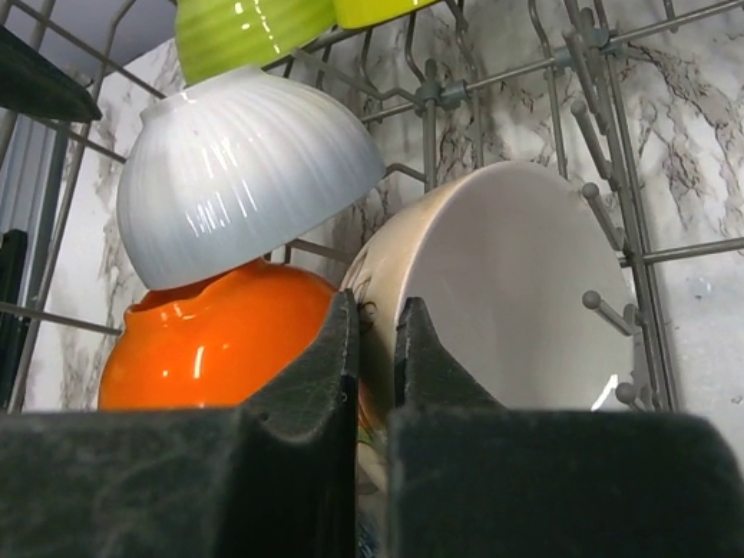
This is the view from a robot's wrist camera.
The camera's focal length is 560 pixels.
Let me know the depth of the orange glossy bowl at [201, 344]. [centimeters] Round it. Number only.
19
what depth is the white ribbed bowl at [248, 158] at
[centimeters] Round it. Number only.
20
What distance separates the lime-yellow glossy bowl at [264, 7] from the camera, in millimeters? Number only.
288
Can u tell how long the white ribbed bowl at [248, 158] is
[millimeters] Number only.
101
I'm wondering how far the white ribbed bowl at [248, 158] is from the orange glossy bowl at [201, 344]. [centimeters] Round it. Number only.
7
